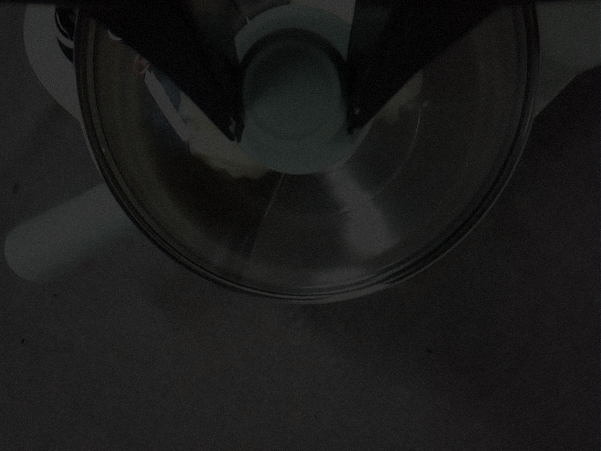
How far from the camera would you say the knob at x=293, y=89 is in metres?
About 0.105 meters from the camera.
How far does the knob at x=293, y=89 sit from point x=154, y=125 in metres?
Looks like 0.078 meters.
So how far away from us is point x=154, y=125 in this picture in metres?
Point x=154, y=125 sits about 0.162 meters away.
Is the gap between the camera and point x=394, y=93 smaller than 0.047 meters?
nope
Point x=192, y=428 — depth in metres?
It's 0.353 meters away.
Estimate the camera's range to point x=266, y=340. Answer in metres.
About 0.333 meters.
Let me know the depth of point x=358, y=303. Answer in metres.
The depth is 0.321 meters.
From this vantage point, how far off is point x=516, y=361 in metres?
Close to 0.319 meters.
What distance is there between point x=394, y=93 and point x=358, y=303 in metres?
~0.244 meters
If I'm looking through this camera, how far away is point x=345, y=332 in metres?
0.326 meters or so.
